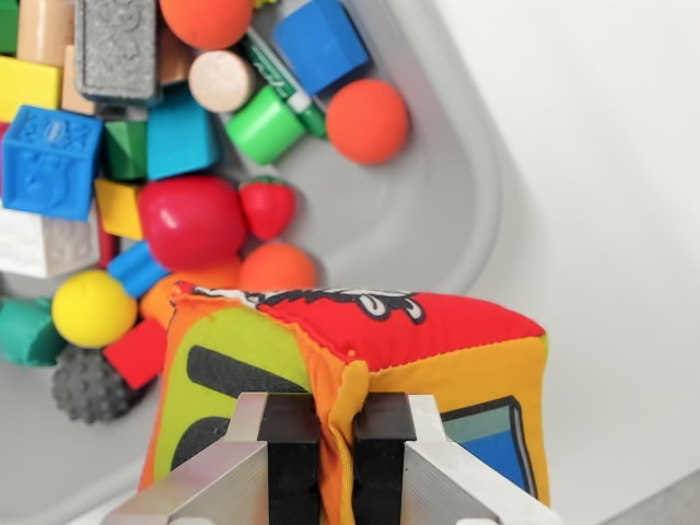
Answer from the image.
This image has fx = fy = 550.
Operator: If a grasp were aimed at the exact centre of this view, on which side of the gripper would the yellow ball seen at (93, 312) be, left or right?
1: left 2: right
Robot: 1
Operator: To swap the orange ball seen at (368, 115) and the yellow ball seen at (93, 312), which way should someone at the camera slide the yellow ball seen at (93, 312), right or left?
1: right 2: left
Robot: 1
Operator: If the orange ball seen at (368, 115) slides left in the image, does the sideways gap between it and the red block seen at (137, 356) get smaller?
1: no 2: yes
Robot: 2
